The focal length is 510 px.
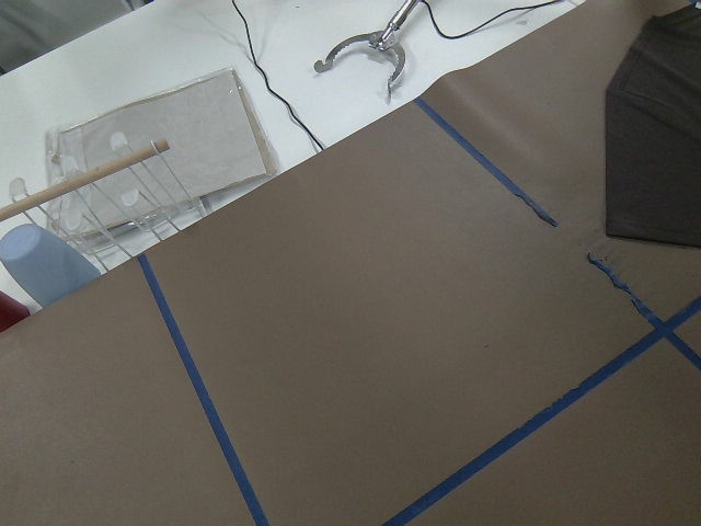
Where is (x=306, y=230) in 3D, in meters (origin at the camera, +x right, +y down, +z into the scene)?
(-0.053, -0.041, 0.596)

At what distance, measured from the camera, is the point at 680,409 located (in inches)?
17.35

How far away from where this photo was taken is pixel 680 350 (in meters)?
0.465

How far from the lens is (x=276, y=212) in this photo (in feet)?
2.020

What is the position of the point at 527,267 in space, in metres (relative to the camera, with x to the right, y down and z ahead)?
(0.183, 0.002, 0.529)

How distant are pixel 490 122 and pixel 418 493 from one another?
438 mm

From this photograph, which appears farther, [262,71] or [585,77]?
[262,71]

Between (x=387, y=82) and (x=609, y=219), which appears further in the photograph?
(x=387, y=82)

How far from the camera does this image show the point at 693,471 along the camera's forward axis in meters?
0.416

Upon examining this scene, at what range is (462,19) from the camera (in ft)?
2.949

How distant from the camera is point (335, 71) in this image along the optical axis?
87.7 cm

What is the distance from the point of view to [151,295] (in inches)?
22.94

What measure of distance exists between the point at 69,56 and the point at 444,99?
2.603 ft

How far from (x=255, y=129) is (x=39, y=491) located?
0.571 metres

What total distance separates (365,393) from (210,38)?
79.0 centimetres

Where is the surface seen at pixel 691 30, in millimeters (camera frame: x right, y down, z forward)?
(446, -309, 662)

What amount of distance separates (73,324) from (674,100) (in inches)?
29.57

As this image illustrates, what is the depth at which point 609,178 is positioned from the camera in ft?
1.866

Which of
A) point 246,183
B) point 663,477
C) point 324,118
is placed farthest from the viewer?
point 324,118

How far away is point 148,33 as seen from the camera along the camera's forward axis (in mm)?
1014

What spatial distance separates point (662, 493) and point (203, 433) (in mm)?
405

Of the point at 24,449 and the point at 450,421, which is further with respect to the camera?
the point at 24,449

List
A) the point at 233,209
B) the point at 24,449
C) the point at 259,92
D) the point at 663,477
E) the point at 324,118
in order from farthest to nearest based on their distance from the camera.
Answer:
the point at 259,92 → the point at 324,118 → the point at 233,209 → the point at 24,449 → the point at 663,477
